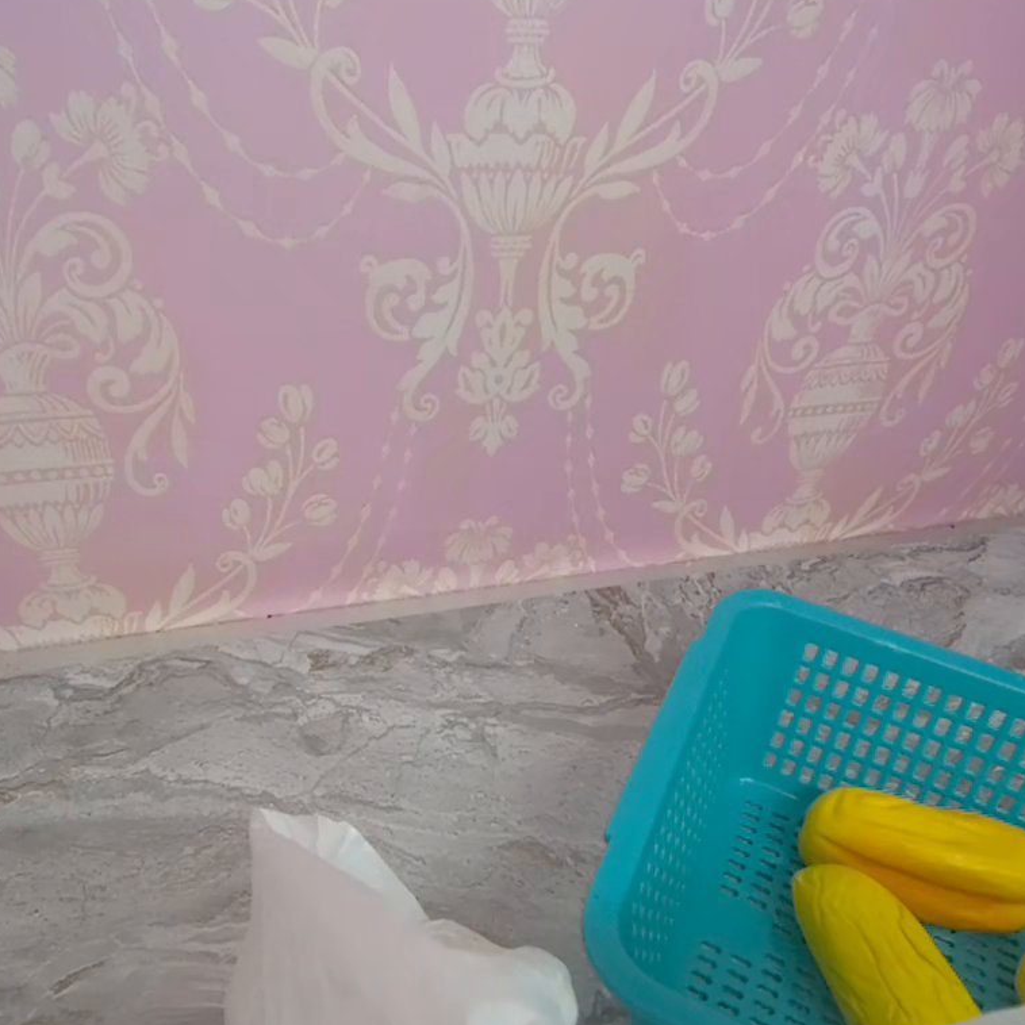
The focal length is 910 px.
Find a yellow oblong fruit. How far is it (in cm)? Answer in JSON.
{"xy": [897, 987], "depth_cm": 42.0}
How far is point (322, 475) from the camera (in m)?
0.610
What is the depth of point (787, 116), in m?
0.561
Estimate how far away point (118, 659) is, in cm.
59.4
